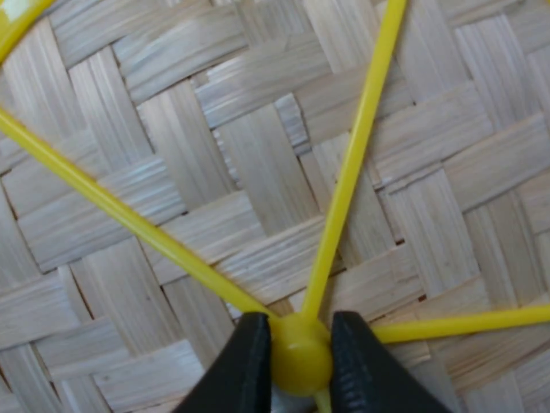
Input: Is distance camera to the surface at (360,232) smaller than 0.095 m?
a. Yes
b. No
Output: b
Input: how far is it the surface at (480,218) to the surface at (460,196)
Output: 0.008 m
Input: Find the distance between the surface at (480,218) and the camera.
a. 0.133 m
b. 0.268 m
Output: a
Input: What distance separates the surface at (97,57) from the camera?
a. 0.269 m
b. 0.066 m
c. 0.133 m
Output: c
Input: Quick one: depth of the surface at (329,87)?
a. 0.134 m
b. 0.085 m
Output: a
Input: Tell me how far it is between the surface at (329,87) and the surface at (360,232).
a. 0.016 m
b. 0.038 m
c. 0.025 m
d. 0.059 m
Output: b
